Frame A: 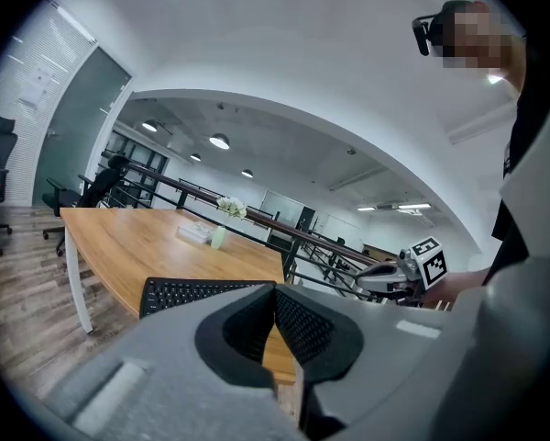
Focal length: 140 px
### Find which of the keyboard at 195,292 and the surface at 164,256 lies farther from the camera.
surface at 164,256

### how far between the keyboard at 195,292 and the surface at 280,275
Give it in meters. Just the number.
0.508

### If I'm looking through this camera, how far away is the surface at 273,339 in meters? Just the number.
0.319

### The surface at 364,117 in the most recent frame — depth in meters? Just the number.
1.160

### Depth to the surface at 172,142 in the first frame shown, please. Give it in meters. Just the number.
4.229

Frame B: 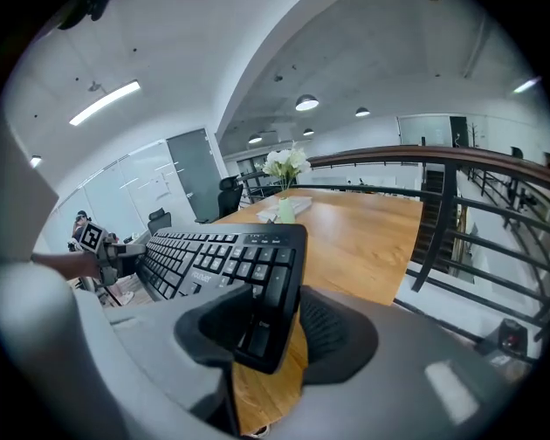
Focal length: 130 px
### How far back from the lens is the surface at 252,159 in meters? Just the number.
5.791

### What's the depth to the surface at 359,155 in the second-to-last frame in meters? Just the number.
3.224

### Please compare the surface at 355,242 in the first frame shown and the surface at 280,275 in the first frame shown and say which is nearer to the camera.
surface at 280,275 in the first frame shown

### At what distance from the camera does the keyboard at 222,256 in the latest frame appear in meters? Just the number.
0.122

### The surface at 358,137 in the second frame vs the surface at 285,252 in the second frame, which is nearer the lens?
surface at 285,252 in the second frame

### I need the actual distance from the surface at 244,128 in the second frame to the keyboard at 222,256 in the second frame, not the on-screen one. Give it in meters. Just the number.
6.108

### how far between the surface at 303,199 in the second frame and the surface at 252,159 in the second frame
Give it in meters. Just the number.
5.873

